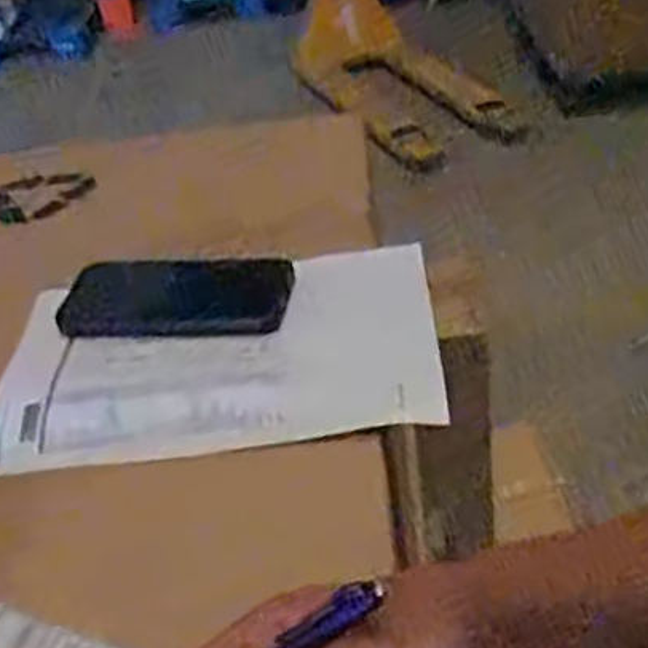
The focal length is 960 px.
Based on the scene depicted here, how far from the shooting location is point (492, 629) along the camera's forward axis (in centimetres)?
36.1

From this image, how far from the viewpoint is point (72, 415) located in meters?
0.630

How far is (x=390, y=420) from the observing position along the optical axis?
59.1cm

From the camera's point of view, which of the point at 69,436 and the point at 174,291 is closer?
the point at 69,436

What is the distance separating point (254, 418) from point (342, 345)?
0.288 ft

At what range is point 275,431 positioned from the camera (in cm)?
59.6

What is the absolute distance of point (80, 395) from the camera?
2.125ft

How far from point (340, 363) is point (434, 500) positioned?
0.113 meters

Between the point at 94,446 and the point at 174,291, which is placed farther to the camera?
the point at 174,291

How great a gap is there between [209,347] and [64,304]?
0.122m

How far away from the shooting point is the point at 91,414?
63.0 cm

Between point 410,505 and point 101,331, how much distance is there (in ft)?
0.870

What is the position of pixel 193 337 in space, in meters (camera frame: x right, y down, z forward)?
(-0.092, 0.011, 0.694)

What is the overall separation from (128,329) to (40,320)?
64 mm

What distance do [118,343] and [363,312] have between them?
0.570ft

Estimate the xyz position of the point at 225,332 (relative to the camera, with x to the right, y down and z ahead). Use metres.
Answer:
(-0.069, 0.007, 0.695)

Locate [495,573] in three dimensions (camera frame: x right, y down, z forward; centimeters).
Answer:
(6.8, 10.0, 37.3)

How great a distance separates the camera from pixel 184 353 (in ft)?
2.234

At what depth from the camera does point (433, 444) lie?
595 mm

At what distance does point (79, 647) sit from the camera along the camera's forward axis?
0.344 m
